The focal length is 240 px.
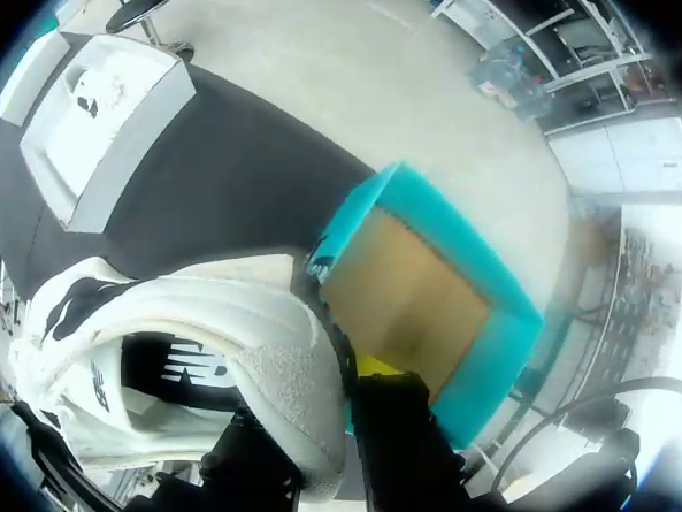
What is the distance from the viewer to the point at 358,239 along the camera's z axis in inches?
14.49

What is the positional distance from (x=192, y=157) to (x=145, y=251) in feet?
0.545

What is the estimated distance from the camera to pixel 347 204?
32.9 cm

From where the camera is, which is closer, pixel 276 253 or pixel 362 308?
pixel 276 253

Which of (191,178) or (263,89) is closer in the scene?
(191,178)

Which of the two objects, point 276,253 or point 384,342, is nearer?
point 276,253

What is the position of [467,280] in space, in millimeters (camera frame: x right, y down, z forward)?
(239, 45, 413)

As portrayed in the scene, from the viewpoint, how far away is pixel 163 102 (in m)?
0.235

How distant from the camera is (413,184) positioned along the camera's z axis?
24.7 centimetres

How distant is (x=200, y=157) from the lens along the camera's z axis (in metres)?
0.308

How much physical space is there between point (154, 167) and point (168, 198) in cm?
6.5

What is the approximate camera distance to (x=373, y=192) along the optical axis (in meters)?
0.229

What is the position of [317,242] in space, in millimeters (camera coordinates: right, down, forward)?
(-34, -20, 354)

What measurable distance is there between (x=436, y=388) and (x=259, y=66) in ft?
2.430

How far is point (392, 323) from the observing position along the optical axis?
0.395 meters

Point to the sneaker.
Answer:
(207, 327)

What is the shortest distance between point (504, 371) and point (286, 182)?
0.502 metres

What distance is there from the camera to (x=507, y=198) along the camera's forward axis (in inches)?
19.55
